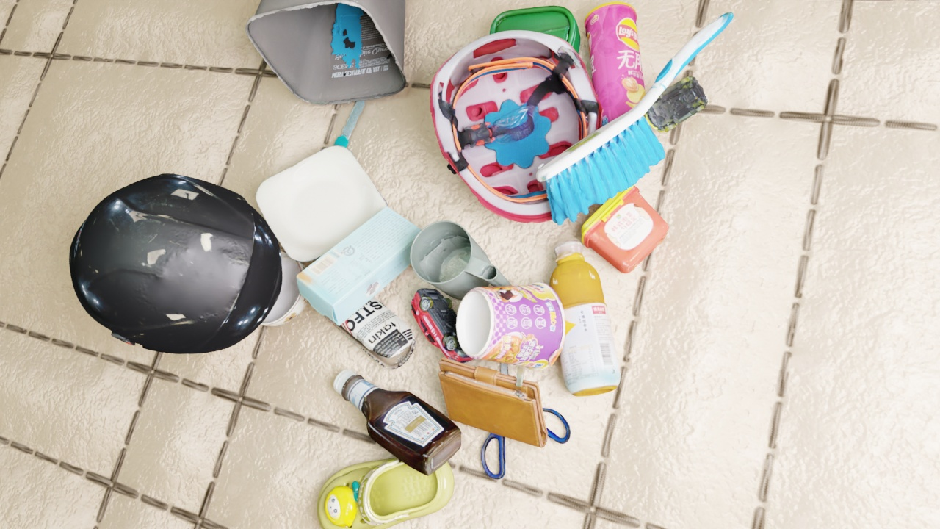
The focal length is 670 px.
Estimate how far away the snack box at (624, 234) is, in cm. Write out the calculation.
Edges: (582, 243), (639, 190)
Actual size: about 9.6 cm
Apparent size = sqrt((639 - 582)^2 + (243 - 190)^2) = 78 px
Distance from the camera = focal length * actual size / apparent size = 670 * 9.6 / 78 = 82.5 cm
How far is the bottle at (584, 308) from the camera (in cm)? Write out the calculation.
Edges: (568, 241), (596, 394)
Actual size: about 19.3 cm
Apparent size = sqrt((596 - 568)^2 + (394 - 241)^2) = 156 px
Distance from the camera = focal length * actual size / apparent size = 670 * 19.3 / 156 = 82.9 cm
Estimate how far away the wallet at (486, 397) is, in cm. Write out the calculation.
Edges: (440, 385), (544, 417)
Actual size: about 13.0 cm
Apparent size = sqrt((544 - 440)^2 + (417 - 385)^2) = 109 px
Distance from the camera = focal length * actual size / apparent size = 670 * 13.0 / 109 = 79.9 cm
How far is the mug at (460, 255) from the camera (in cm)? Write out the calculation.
Edges: (439, 221), (496, 286)
Actual size: about 11.3 cm
Apparent size = sqrt((496 - 439)^2 + (286 - 221)^2) = 86 px
Distance from the camera = focal length * actual size / apparent size = 670 * 11.3 / 86 = 88.0 cm
